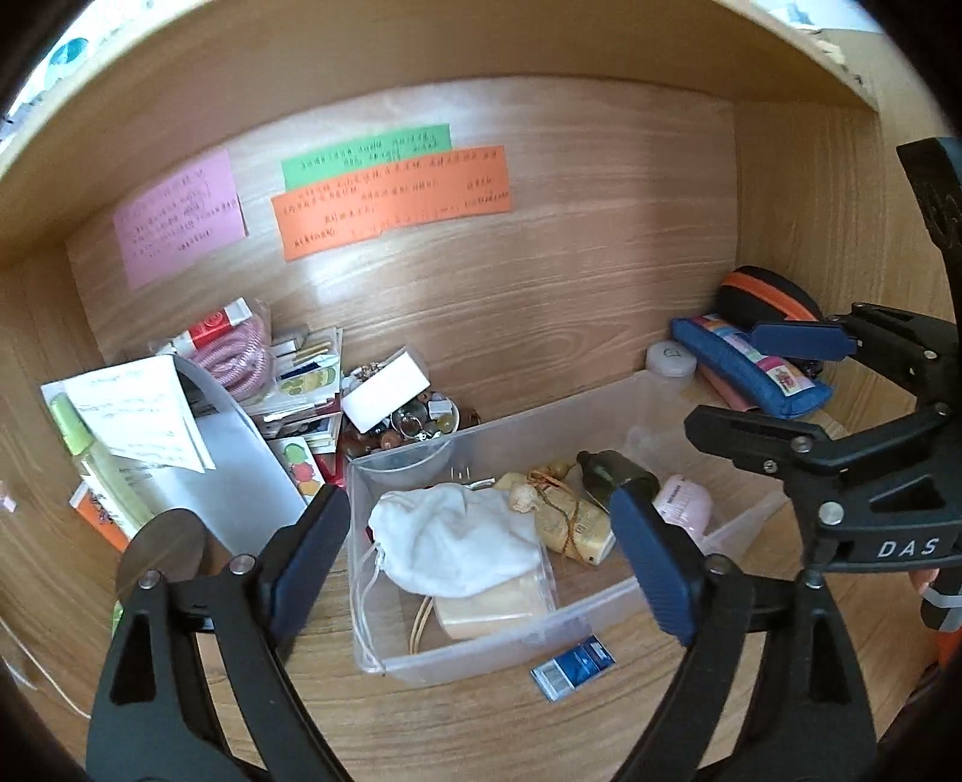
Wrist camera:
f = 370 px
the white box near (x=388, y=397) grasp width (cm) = 3
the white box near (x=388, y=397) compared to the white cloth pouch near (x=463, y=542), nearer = white cloth pouch
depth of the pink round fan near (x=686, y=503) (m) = 0.19
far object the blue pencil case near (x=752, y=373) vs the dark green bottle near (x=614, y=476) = blue pencil case
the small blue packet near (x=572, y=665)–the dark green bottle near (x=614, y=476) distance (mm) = 131
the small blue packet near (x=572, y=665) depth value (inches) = 7
